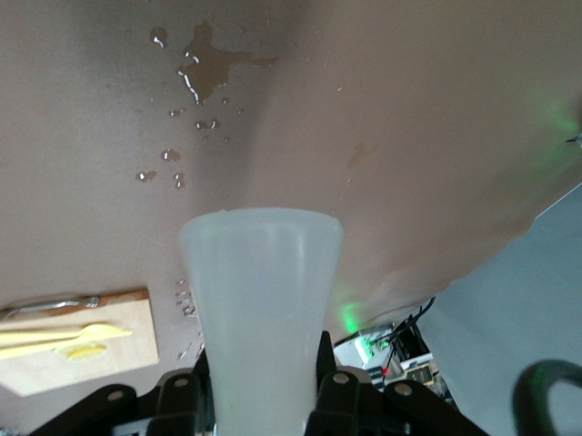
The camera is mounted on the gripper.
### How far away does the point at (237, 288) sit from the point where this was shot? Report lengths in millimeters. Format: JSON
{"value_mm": 123}

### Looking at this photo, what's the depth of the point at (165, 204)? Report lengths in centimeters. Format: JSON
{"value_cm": 36.6}

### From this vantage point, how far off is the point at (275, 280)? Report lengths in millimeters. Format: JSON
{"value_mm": 123}

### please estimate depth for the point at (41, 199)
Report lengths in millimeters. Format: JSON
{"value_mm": 308}

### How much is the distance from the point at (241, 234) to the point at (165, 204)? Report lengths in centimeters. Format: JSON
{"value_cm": 26.9}

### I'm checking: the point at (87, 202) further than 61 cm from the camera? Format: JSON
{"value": false}

